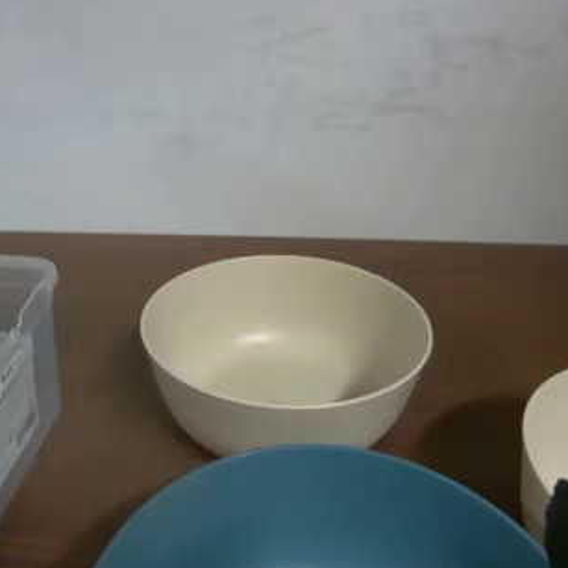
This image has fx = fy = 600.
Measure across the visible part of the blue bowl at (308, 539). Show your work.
True span ≈ 15.2 cm
Edge pixels: (113, 540), (531, 540)
Apparent span = 531 − 113 = 418 px
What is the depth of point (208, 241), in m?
0.62
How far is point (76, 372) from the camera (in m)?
0.42
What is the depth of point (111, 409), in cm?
38.8
